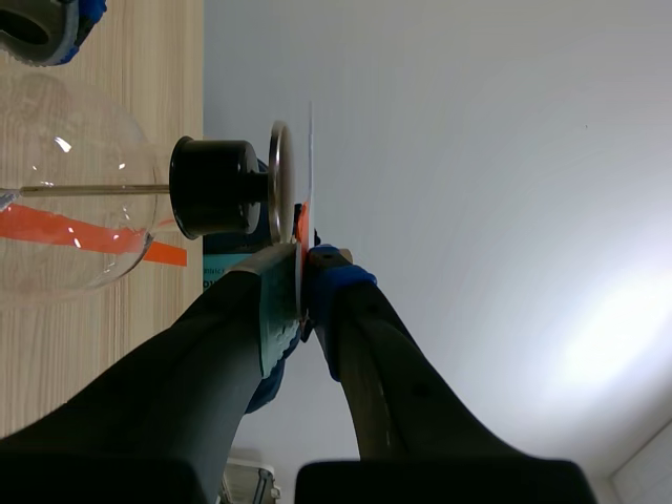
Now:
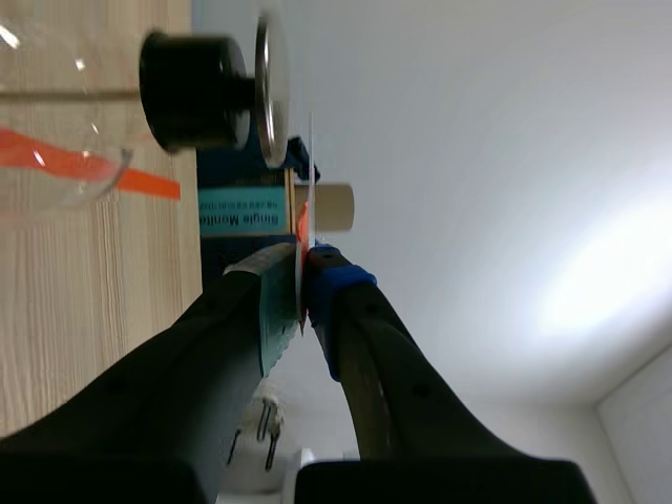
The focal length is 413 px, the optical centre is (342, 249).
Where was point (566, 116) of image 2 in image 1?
[554, 183]
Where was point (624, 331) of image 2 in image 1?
[631, 395]
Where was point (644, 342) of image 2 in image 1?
[654, 407]
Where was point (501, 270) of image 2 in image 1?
[501, 332]
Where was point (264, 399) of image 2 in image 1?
[260, 470]
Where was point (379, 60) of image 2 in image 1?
[376, 133]
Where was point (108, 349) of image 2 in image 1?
hidden
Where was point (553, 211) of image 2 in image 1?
[549, 273]
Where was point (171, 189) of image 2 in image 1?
[178, 255]
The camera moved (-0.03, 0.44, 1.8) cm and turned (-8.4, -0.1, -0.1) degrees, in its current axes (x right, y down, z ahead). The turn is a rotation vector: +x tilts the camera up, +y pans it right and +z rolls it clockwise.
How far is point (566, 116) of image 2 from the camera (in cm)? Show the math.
Match in image 1: (554, 183)
Lens distortion: small
Without the rotation = (554, 183) rotated by (8.4, 0.1, 0.1) degrees = (563, 119)
Parallax in x = 563 - 566 = -3 px, too small to triangulate
Depth by eye: about 100.0 cm
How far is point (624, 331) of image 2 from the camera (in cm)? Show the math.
Match in image 1: (631, 395)
Lens distortion: small
Without the rotation = (631, 395) rotated by (8.4, 0.1, 0.1) degrees = (620, 330)
Parallax in x = 620 - 624 = -4 px, too small to triangulate
Depth by eye: about 172.9 cm
